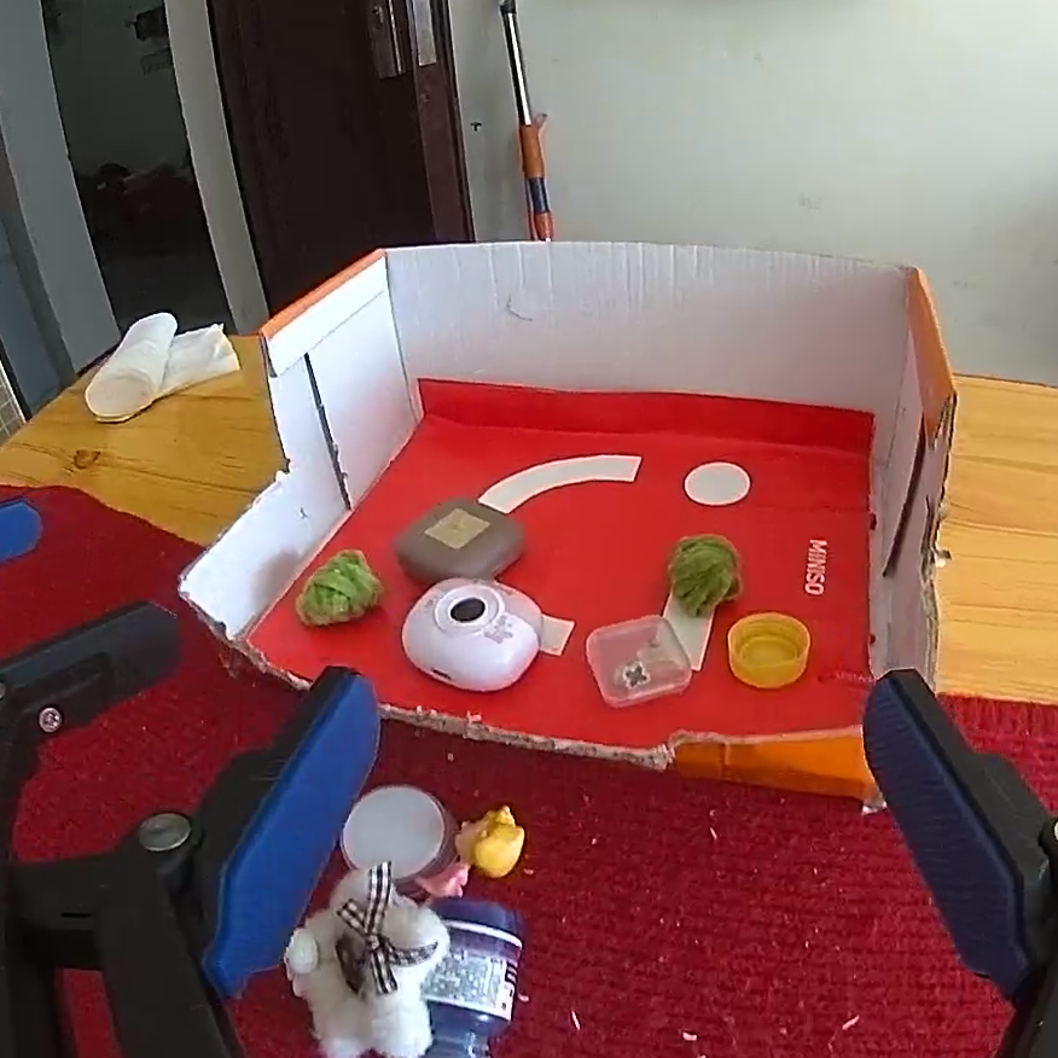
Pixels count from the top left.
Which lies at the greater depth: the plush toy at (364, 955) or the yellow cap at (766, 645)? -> the yellow cap
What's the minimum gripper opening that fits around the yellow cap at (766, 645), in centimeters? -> 3.0 cm
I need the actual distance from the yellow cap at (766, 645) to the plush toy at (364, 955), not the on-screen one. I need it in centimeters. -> 17.9 cm
